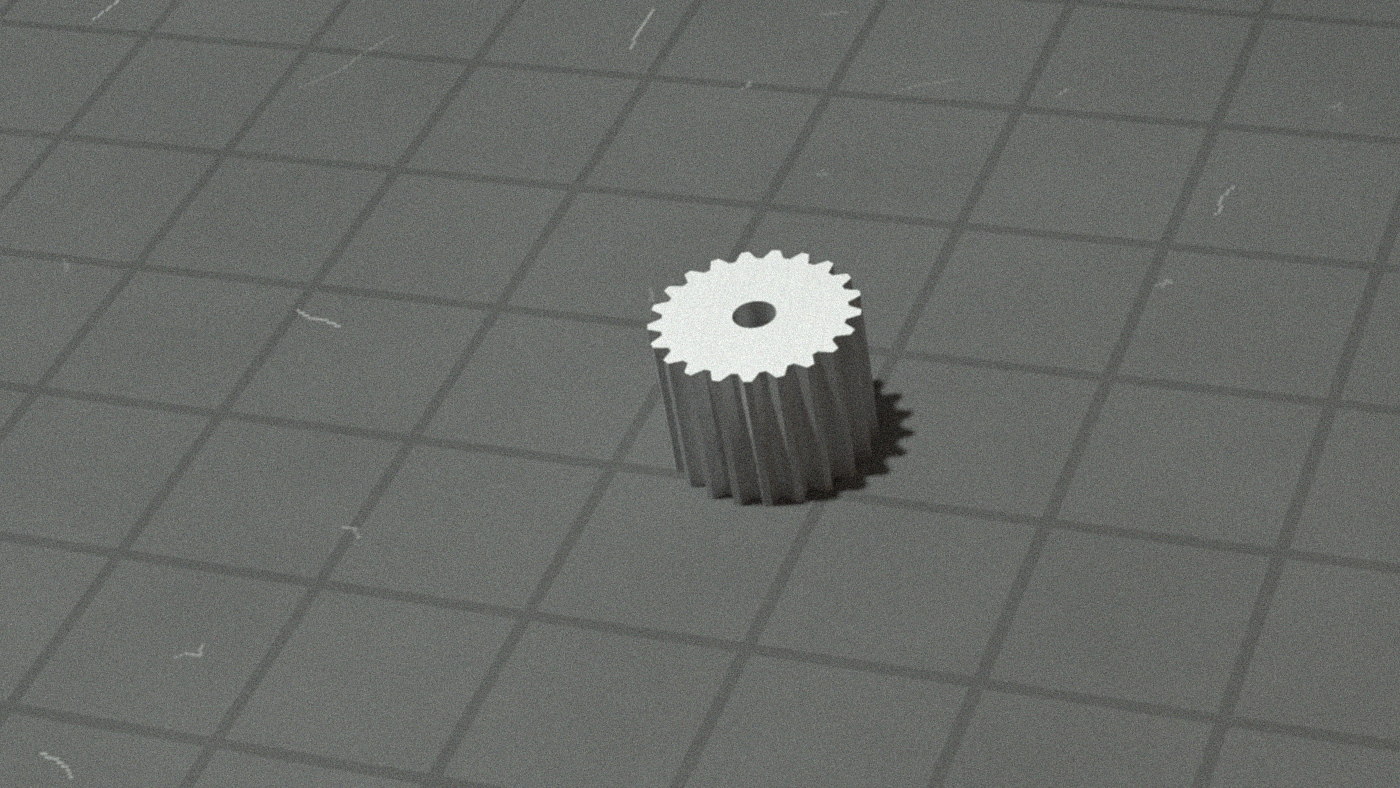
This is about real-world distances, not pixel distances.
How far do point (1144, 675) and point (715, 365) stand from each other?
70mm

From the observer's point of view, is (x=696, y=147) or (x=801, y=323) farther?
(x=696, y=147)

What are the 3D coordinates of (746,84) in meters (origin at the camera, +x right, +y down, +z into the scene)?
(0.007, -0.049, 0.524)

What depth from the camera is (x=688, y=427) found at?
0.442m

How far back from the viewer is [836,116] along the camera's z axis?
513mm

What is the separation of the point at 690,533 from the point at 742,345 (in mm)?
26

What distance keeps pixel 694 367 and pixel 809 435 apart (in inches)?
0.72

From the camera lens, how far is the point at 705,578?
43.3 cm

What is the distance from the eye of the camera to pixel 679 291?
44.7 centimetres

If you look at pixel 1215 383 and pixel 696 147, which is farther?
pixel 696 147

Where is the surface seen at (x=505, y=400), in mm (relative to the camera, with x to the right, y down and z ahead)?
(-28, 1, 469)

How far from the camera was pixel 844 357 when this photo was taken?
43.6 cm

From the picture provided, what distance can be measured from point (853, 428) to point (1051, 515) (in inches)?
1.18

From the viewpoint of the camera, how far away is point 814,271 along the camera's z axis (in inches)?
17.56

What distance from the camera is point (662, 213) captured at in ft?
1.639

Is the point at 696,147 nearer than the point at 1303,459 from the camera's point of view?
No

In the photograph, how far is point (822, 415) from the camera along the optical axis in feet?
1.438

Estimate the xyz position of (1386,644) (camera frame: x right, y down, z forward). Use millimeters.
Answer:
(84, 31, 405)

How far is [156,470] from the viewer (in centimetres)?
46.8

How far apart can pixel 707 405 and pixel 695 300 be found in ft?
0.055
